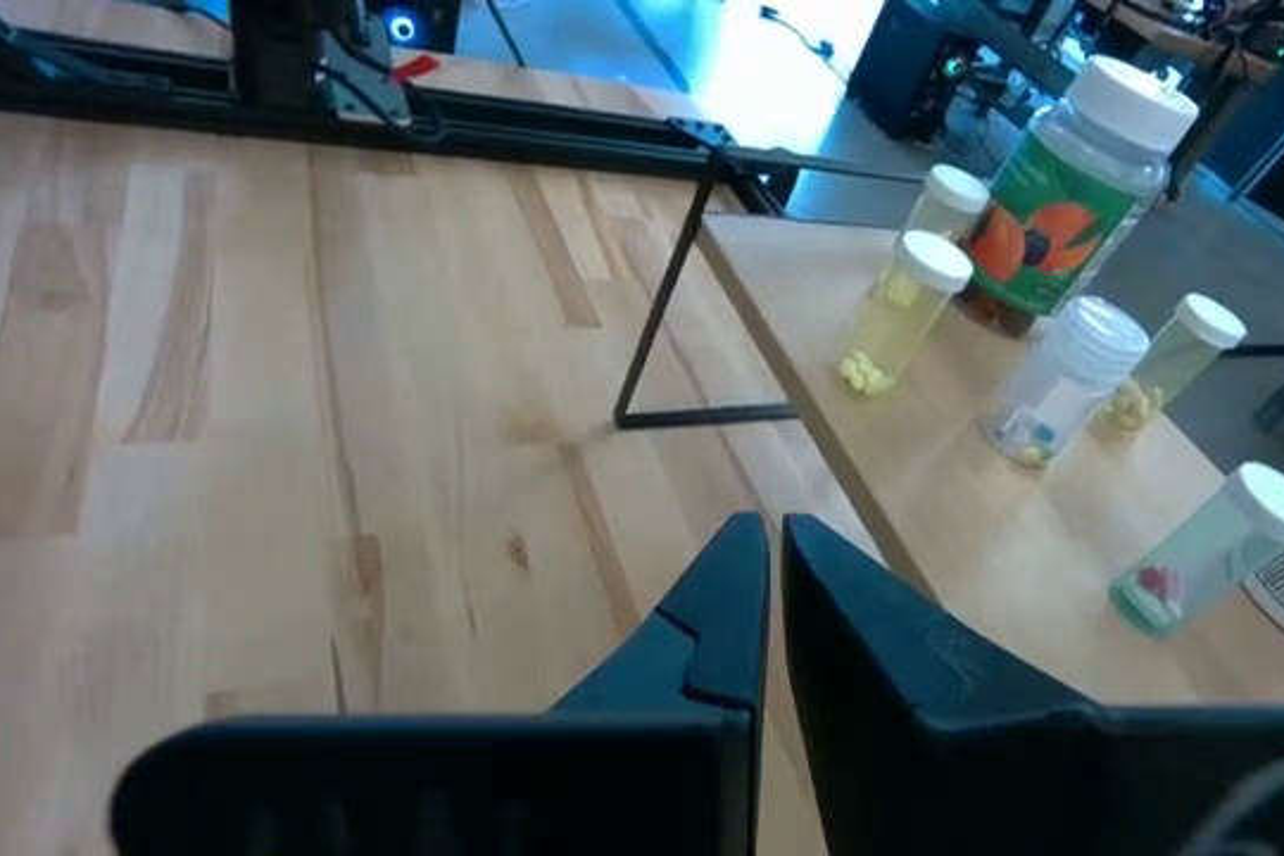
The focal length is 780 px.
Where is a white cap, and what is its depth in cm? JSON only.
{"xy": [1118, 96], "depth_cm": 30.3}
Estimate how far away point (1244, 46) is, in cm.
286.4
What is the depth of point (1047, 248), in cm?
33.5
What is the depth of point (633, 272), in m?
0.565
